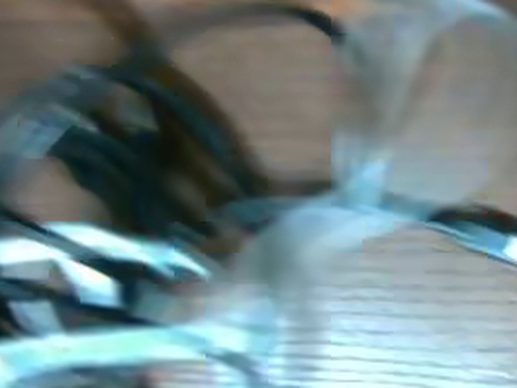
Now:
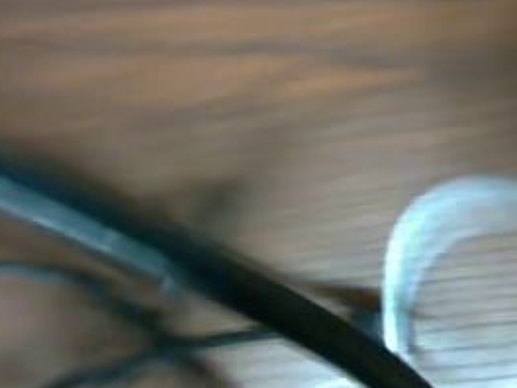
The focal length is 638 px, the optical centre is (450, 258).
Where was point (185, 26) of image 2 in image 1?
out of view
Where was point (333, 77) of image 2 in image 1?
[351, 3]
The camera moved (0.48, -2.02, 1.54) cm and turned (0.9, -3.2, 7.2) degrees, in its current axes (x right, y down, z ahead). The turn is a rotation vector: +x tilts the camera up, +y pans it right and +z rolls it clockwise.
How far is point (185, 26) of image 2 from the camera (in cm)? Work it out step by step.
Match in image 1: out of view, so can't triangulate
Estimated depth ≈ 19.5 cm
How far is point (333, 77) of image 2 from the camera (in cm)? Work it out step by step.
Match in image 1: (351, 3)
Lens distortion: small
Without the rotation = (351, 3) rotated by (-0.9, 3.2, -7.2) degrees = (358, 29)
Shift in y = 29 - 77 = -48 px
Pixels from centre = 29 - 258 = -229 px
Depth = (focal length · move down - pixels from centre · move ahead) / shift = (638 · (-2.02) - (-229) · 1.54) / (-48) = (-1288.76 - (-352.66)) / (-48) = -936.1 / (-48) = 19.5 cm
